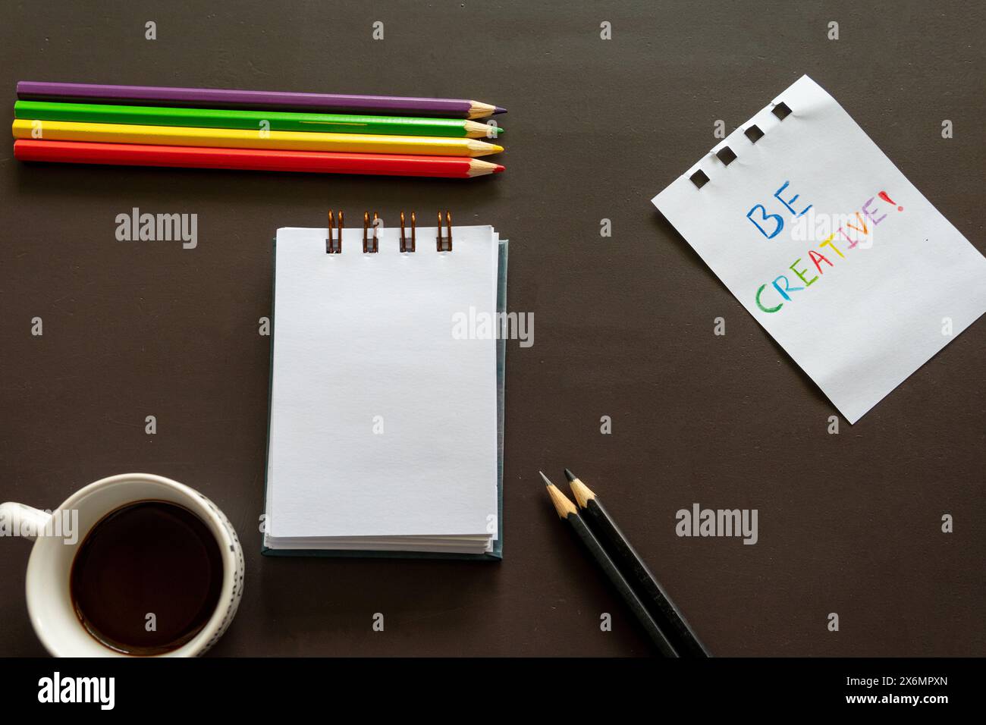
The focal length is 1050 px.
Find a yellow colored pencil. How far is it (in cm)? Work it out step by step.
Position in the image: (253, 138)
Edge pixels: (13, 130), (502, 150)
Span in pixels = √((502 - 13)² + (150 - 130)²) = 489 px
Physical span ≈ 17.6 cm
Depth = focal length · physical span / span in pixels = 1050 · 17.6 / 489 = 37.8 cm
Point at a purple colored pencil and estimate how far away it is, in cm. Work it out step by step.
Position in the image: (257, 101)
Edge pixels: (17, 89), (502, 108)
Span in pixels = √((502 - 17)² + (108 - 89)²) = 485 px
Physical span ≈ 17.5 cm
Depth = focal length · physical span / span in pixels = 1050 · 17.5 / 485 = 37.9 cm
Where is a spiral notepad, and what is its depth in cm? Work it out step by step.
Position in the image: (385, 392)
Edge pixels: (380, 554), (391, 229)
Span in pixels = √((391 - 380)² + (554 - 229)²) = 325 px
Physical span ≈ 11.4 cm
Depth = focal length · physical span / span in pixels = 1050 · 11.4 / 325 = 36.8 cm
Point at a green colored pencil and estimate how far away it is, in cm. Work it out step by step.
Position in the image: (250, 120)
Edge pixels: (14, 108), (499, 128)
Span in pixels = √((499 - 14)² + (128 - 108)²) = 485 px
Physical span ≈ 17.5 cm
Depth = focal length · physical span / span in pixels = 1050 · 17.5 / 485 = 37.9 cm
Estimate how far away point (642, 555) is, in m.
0.373
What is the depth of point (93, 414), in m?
0.372
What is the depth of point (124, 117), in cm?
37.6
